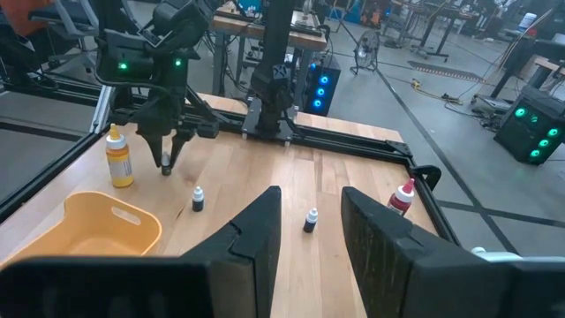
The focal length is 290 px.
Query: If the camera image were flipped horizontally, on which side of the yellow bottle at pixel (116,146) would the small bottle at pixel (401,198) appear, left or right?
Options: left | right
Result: left
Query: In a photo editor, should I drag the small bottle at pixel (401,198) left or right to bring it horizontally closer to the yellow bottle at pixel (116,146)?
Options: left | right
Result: left
